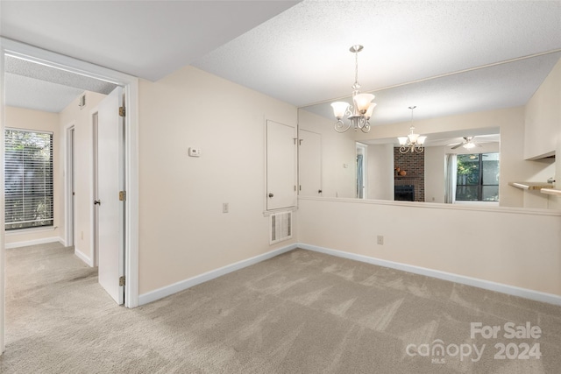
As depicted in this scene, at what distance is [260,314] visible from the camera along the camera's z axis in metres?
2.26

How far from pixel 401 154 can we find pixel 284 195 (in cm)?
184

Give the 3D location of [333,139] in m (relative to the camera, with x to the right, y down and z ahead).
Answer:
(0.85, -0.76, 4.04)

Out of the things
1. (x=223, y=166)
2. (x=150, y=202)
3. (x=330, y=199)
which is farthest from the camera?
(x=330, y=199)

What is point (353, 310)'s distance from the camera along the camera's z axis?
2330 mm

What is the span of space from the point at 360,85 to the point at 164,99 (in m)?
2.39

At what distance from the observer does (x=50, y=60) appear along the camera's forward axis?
189cm

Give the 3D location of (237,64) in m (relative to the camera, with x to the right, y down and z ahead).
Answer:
(-0.47, -1.33, 2.73)

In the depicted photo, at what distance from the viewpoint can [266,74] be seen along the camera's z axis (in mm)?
2975

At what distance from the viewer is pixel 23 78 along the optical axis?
10.1 feet

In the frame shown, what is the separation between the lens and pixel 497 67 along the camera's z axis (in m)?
2.67

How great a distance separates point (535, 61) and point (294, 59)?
2395mm

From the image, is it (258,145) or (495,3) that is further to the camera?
(258,145)

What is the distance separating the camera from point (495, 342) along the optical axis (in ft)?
6.22

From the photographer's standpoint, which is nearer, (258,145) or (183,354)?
(183,354)

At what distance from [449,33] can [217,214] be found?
115 inches

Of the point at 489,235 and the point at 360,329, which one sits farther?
the point at 489,235

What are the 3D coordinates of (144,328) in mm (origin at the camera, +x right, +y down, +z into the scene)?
(-1115, 1154, 2053)

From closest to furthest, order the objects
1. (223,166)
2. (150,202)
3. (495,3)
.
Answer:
(495,3)
(150,202)
(223,166)

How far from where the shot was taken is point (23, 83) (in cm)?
326

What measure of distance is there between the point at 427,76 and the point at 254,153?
2.35 m

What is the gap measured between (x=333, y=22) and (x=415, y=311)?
2.60m

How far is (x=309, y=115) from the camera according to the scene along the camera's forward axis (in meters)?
4.31
